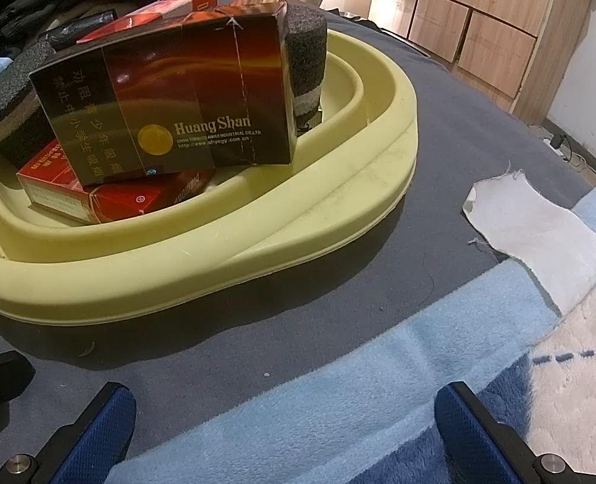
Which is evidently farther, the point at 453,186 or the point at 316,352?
the point at 453,186

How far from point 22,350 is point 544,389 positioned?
22.4 centimetres

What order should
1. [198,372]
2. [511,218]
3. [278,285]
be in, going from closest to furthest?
[198,372], [278,285], [511,218]

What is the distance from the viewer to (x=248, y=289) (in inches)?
5.86

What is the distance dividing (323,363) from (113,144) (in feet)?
0.391

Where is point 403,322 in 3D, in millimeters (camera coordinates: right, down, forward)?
(41, 30, 134)

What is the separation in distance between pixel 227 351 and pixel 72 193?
101 millimetres

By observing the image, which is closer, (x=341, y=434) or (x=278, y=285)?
(x=341, y=434)

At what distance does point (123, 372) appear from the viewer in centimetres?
11.8

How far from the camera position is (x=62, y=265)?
96mm

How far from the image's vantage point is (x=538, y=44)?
3.751 feet

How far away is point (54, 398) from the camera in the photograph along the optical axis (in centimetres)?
10.6

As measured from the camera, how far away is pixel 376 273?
0.521ft

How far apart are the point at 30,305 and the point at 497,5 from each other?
186.1 centimetres

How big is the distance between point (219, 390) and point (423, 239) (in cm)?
11.9

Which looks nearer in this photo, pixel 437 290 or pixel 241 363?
pixel 241 363

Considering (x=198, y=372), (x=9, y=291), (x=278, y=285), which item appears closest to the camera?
(x=9, y=291)

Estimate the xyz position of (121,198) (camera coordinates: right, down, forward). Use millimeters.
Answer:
(-72, -19, 138)

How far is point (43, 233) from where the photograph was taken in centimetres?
11.7

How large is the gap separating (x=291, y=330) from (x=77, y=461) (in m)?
0.091

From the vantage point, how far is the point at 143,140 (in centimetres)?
13.1

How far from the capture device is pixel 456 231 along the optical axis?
0.181 meters

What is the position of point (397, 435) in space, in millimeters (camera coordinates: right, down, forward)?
(34, 63, 105)
